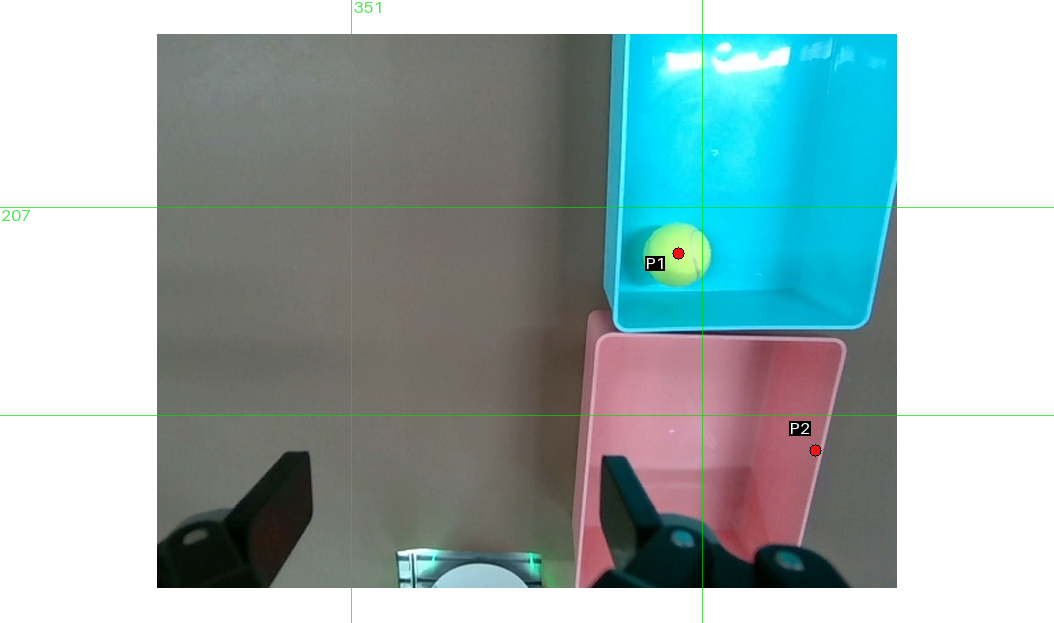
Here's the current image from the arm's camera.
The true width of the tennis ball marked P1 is 6.2 centimeters.
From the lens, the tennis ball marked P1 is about 46.6 centimeters away.
